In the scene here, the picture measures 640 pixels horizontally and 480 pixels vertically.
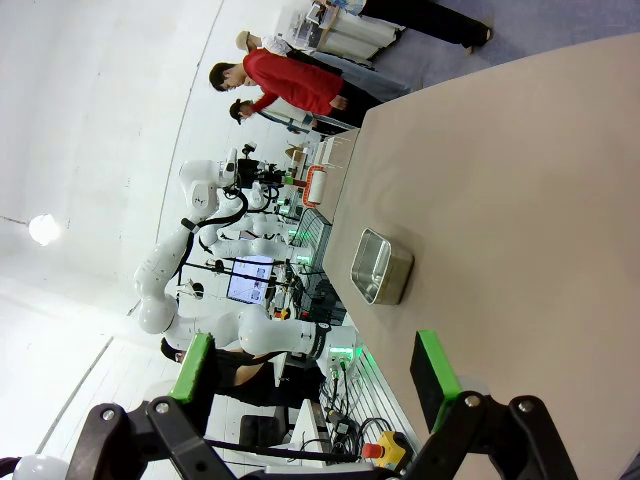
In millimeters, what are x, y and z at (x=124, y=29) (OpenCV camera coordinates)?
(-2426, -2675, 3426)

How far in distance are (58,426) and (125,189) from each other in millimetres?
2966

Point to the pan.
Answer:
(380,266)

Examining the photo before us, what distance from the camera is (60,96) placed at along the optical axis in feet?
11.400

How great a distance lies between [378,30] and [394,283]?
404.4cm

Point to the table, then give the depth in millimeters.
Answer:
(520,191), 419 millimeters

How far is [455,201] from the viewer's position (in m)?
0.571

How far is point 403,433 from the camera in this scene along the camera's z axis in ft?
2.546

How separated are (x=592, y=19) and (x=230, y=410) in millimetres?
4193

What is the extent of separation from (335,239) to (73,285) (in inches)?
173.51

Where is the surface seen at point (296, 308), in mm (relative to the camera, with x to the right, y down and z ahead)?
(-164, 411, 2373)

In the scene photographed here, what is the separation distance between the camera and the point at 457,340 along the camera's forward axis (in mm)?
478

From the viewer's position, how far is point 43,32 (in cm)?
308.5

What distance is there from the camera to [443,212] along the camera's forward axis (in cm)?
60.1

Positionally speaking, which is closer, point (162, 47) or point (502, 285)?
point (502, 285)

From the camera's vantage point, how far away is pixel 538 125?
0.398m

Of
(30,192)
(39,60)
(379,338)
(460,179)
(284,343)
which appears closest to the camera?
(460,179)

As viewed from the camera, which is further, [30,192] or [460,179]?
[30,192]

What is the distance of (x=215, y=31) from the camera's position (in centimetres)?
372.7
